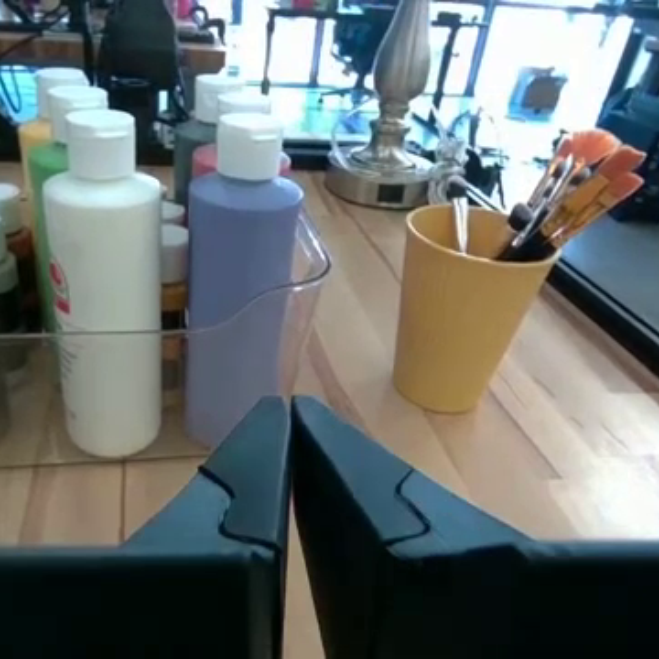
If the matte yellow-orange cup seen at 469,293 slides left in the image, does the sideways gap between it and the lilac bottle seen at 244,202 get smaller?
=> yes
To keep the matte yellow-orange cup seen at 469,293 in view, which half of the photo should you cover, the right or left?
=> left
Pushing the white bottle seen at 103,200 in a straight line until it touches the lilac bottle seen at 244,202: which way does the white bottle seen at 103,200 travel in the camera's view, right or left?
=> right
